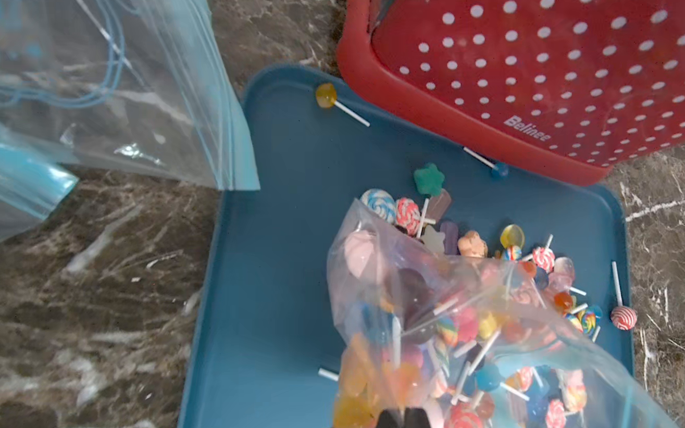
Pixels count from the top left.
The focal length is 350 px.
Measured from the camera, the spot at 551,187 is 0.307 meters away.
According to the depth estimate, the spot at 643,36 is 0.157 meters from the camera.
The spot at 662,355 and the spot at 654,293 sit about 0.064 meters from each other.
